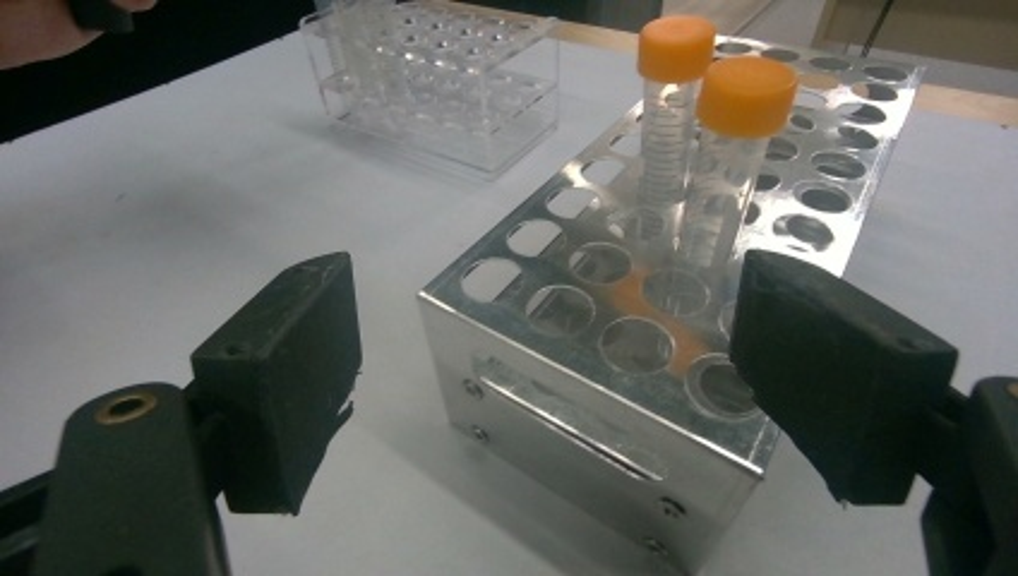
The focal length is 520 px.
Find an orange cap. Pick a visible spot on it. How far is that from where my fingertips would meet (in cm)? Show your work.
Where the fingertips would meet: pixel (549, 318), depth ~ 11.2 cm
Orange cap: pixel (675, 37), depth ~ 14.1 cm
Ahead = object depth - fingertip depth = 14.1 - 11.2 = 2.9 cm
Right of the fingertips ~ 3.7 cm
Down from the fingertips ~ -7.5 cm
Total distance = sqrt(ahead**2 + right**2 + down**2) = sqrt(2.9**2 + 3.7**2 + (-7.5)**2) = 8.9 cm
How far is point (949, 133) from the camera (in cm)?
34.0
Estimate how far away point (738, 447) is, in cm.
11.7
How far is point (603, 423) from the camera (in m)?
0.139
